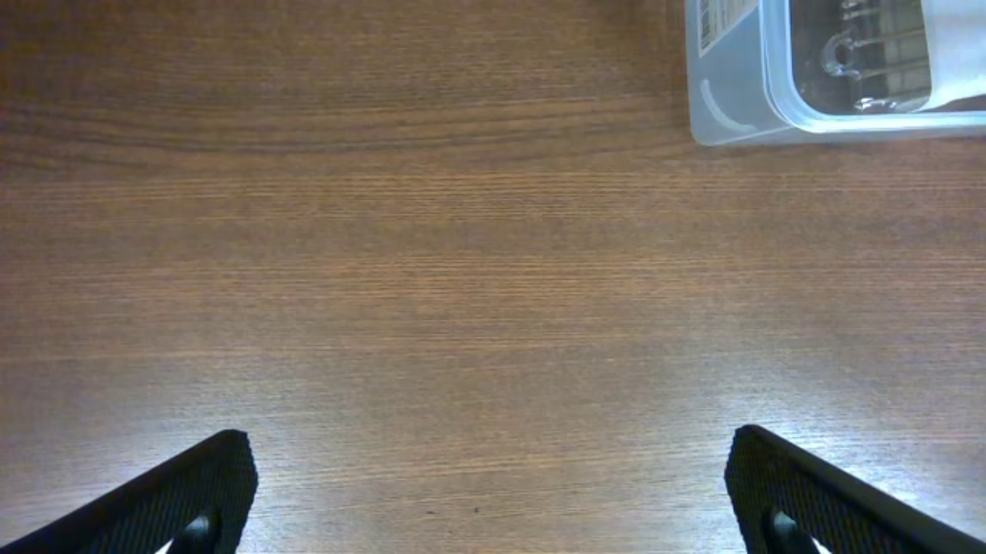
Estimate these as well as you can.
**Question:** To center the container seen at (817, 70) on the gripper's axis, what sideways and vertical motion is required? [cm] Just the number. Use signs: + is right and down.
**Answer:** 17.6, -5.6

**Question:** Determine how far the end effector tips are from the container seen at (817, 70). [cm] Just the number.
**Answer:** 28.9

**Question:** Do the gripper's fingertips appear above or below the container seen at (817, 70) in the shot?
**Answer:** below

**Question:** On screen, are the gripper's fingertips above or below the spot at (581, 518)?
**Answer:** above

